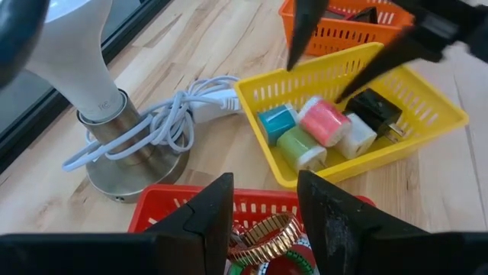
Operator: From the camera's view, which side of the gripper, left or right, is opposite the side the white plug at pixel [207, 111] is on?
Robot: right
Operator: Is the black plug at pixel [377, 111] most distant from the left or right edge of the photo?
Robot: left
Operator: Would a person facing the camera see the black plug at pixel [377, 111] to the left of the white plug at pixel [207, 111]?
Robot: yes
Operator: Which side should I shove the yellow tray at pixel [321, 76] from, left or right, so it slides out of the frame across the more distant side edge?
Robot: right
